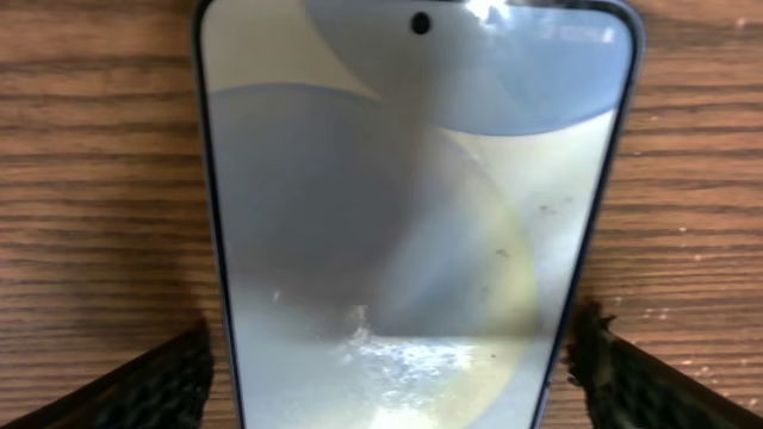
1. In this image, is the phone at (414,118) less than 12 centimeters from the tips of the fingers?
yes
